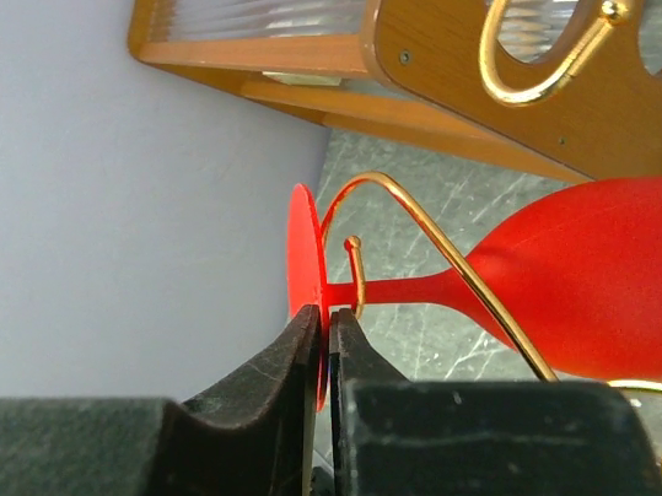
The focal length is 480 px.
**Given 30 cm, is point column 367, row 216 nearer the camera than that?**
No.

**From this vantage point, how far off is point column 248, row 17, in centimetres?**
It's roughly 35.5 cm from the lens.

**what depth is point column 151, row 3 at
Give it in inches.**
Roughly 22.1 in from the viewpoint.

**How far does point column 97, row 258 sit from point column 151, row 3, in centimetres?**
Roughly 31.9 cm in a straight line.

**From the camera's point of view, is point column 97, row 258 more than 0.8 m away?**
No.

